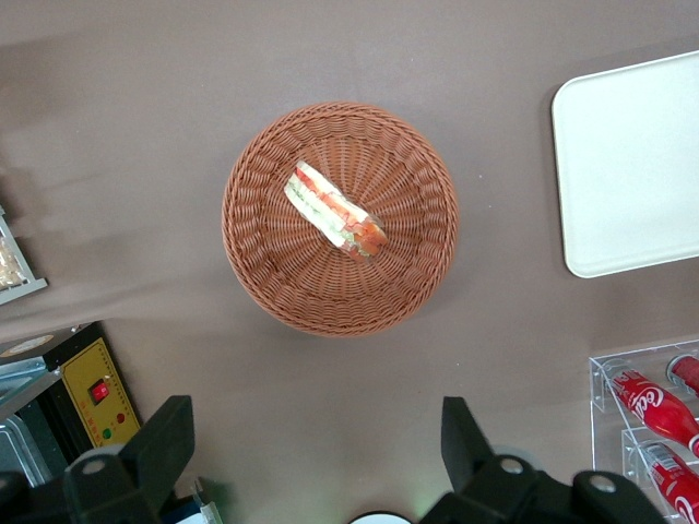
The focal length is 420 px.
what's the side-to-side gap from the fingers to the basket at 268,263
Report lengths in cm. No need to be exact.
left by 10 cm

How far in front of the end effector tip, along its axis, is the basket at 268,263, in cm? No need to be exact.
42 cm

